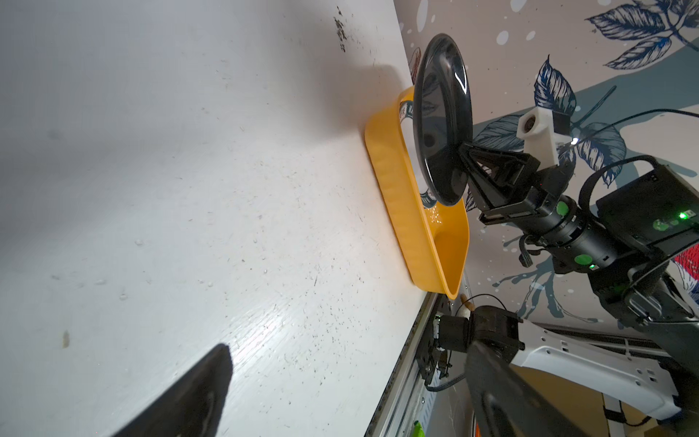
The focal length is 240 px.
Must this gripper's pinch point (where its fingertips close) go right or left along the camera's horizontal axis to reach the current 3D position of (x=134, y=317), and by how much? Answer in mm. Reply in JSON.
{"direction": "left", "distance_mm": 135}

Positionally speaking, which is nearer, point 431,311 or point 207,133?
point 207,133

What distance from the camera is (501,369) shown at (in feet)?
0.251

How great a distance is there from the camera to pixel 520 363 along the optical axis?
0.410 meters

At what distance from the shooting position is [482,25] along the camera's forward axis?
1.803 ft

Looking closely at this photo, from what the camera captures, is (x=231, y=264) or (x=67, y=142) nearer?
(x=67, y=142)

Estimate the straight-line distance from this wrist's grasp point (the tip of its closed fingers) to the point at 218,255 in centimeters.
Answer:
15.1

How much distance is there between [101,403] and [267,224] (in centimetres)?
14.9

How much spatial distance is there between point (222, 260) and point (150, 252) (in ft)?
0.162

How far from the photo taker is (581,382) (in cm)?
37.9

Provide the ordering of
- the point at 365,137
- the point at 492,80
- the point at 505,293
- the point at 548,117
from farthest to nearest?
the point at 505,293, the point at 492,80, the point at 365,137, the point at 548,117

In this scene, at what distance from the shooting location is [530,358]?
405 mm

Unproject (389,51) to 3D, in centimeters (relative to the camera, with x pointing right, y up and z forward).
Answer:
(8.7, 32.3, 52.4)

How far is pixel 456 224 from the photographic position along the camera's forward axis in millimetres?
603

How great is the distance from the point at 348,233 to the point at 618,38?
60.2cm

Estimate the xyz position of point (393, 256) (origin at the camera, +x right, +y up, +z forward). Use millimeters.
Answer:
(80, -72, 433)

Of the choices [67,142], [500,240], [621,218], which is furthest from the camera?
[500,240]

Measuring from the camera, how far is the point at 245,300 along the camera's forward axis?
0.214 metres

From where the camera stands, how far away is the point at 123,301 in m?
0.153

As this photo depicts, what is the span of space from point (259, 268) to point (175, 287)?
2.65 inches

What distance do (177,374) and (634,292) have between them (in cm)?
43.0

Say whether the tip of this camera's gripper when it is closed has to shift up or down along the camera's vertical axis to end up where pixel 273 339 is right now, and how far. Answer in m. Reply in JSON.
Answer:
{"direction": "down", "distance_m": 0.061}

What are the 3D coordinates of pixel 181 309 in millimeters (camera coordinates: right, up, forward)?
(-120, -65, 177)

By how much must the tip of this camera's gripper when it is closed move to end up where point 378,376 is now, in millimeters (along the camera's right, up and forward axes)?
(45, -172, 263)

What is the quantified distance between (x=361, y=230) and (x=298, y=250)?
0.123 meters

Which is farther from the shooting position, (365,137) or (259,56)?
(365,137)

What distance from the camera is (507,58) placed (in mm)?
546
